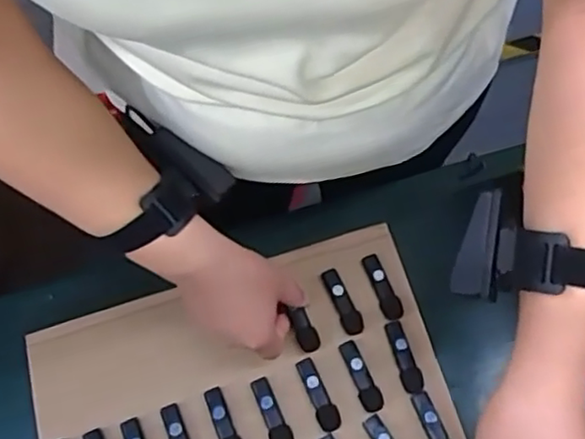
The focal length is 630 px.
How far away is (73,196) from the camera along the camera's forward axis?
42.7cm

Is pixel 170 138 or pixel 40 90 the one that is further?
pixel 170 138

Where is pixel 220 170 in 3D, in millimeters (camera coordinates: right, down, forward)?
(-54, -38, 503)

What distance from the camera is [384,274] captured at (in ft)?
1.932

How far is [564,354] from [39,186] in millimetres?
332

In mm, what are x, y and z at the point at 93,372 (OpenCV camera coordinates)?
(-175, 136, 587)

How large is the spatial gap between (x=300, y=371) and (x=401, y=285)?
12.1cm

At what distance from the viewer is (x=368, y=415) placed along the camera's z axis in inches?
21.43

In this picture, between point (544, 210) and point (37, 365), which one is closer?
point (544, 210)

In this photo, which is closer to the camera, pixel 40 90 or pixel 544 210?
pixel 544 210

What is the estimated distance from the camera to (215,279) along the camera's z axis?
495 mm

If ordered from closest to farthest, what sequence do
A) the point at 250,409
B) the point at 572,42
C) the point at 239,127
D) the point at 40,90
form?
the point at 572,42, the point at 40,90, the point at 239,127, the point at 250,409

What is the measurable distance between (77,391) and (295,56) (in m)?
0.393

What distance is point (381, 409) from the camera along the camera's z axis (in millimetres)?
544

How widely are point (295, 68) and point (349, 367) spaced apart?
0.311m

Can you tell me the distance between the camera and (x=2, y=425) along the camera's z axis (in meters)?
0.589

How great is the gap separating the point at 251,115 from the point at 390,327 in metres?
0.244

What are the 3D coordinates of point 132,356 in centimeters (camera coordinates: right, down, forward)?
(-14.1, 12.2, 58.6)

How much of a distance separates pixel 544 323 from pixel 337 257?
27.6 centimetres

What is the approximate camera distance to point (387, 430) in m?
0.539

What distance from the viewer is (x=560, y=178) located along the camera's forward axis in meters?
0.339

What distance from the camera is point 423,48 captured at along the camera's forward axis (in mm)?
374

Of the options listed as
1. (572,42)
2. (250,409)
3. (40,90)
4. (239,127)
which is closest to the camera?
(572,42)
